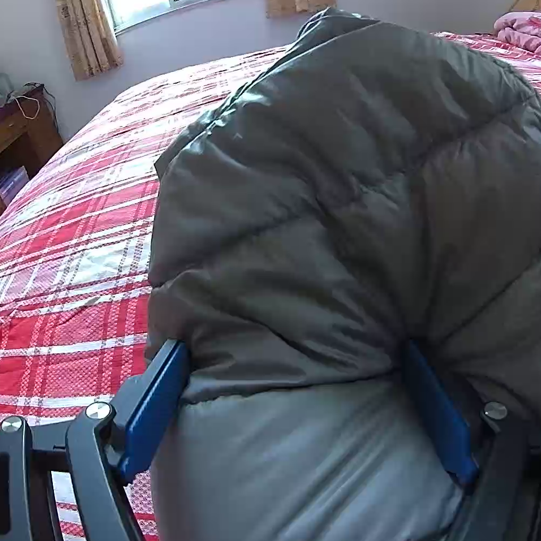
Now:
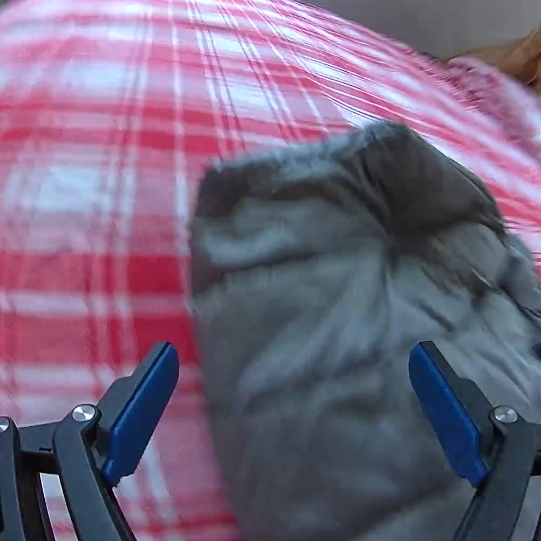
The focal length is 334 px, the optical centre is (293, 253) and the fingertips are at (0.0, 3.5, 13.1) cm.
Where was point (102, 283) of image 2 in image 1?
[117, 323]
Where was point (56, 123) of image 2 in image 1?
[96, 216]
